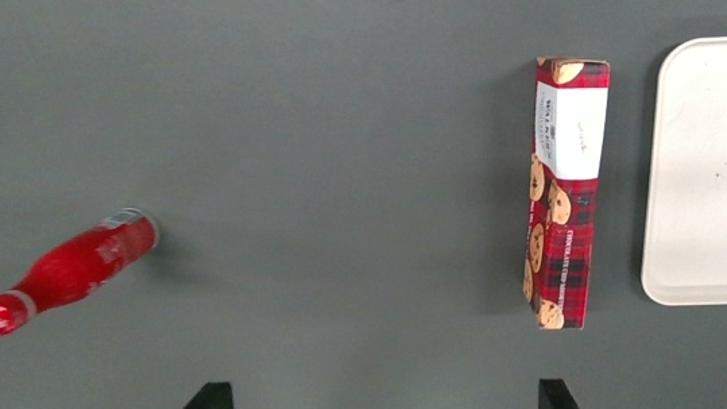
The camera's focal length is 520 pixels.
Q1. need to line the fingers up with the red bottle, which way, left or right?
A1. left

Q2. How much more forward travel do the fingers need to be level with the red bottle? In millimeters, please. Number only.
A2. 269

